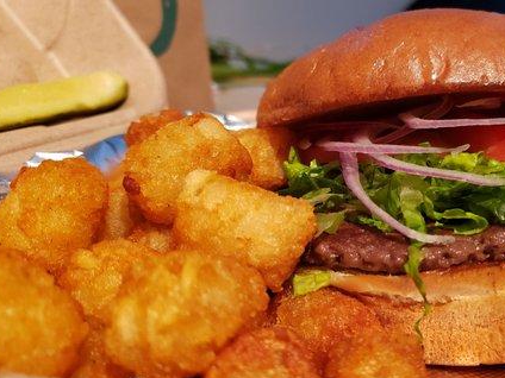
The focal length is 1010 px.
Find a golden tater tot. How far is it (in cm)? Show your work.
Location: (181, 314)
Edge pixels: (110, 357), (256, 271)
Span in pixels = √((256 - 110)² + (357 - 271)²) = 169 px
Actual span ≈ 4.0 cm
Depth = focal length × actual span / span in pixels = 1010 × 4.0 / 169 = 23.9 cm
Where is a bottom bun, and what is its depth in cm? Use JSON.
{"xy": [485, 303], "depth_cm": 27.5}
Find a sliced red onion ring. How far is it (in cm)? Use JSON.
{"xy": [432, 170], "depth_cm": 28.0}
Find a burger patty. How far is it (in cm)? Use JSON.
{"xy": [471, 247], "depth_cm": 27.0}
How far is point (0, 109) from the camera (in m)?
0.375
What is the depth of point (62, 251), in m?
0.278
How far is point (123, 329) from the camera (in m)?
0.236
